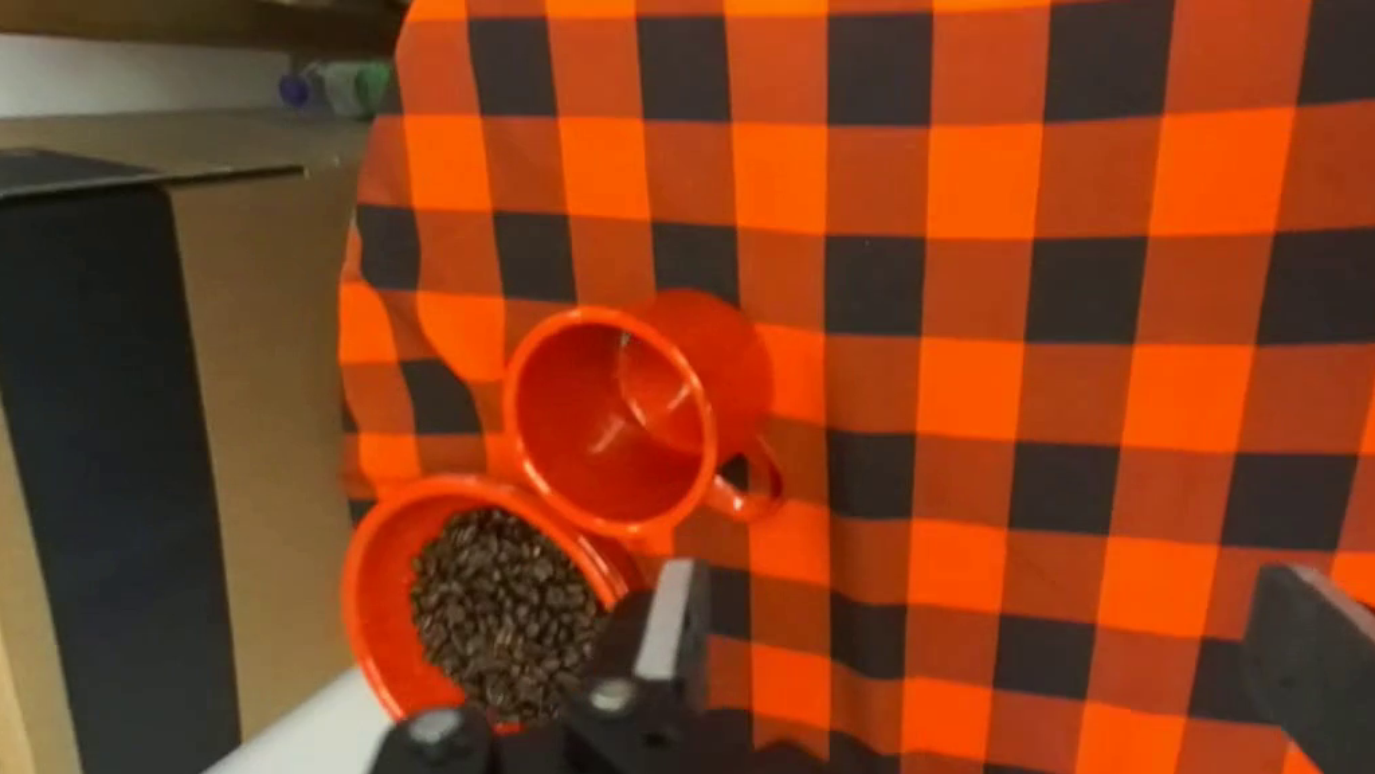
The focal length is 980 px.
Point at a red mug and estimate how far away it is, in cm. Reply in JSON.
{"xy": [720, 363], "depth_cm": 37.7}
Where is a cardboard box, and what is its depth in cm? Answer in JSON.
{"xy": [263, 444], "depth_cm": 61.0}
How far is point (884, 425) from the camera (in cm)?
41.9
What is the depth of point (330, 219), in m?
0.630
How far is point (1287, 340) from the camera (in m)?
0.352
